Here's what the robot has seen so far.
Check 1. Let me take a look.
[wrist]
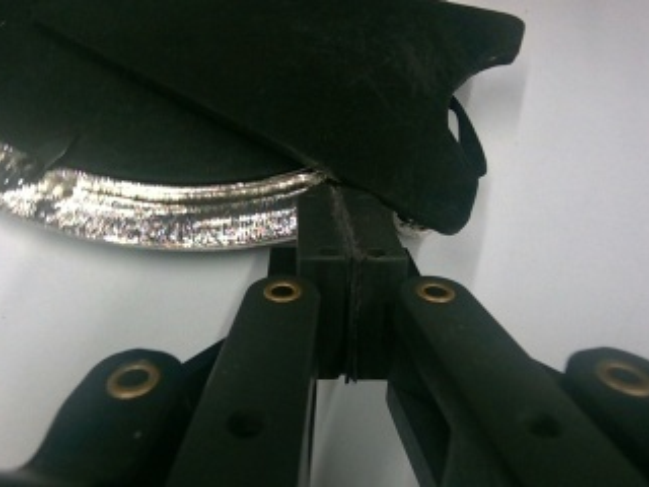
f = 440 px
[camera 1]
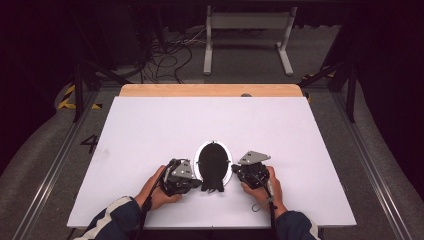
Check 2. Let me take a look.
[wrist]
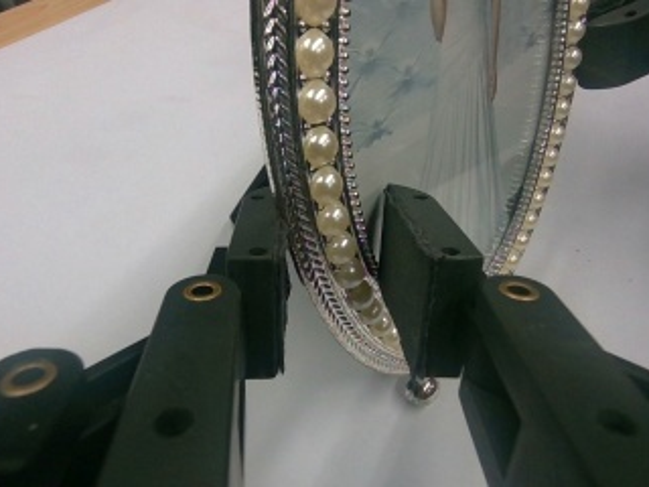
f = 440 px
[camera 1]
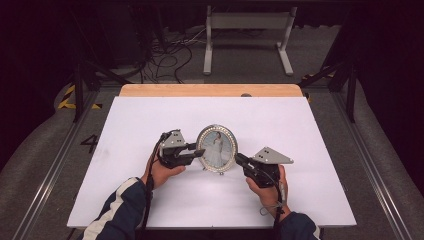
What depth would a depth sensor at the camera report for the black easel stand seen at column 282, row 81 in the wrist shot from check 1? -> approximately 4.5 inches
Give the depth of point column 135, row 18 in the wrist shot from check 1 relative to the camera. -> approximately 4.8 inches
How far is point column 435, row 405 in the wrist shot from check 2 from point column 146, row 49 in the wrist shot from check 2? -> approximately 11.9 inches
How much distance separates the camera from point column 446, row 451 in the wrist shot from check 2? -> approximately 5.7 inches
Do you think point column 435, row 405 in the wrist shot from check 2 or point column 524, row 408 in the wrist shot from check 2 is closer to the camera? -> point column 524, row 408 in the wrist shot from check 2
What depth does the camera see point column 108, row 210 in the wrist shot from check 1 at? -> approximately 3.8 inches
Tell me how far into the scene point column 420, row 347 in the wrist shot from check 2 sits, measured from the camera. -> approximately 3.3 inches
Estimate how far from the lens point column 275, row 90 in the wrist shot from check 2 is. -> approximately 3.2 inches
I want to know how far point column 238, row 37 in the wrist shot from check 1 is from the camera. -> approximately 4.8 inches
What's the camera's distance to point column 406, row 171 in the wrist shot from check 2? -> approximately 4.7 inches
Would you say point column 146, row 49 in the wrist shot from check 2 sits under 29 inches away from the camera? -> yes
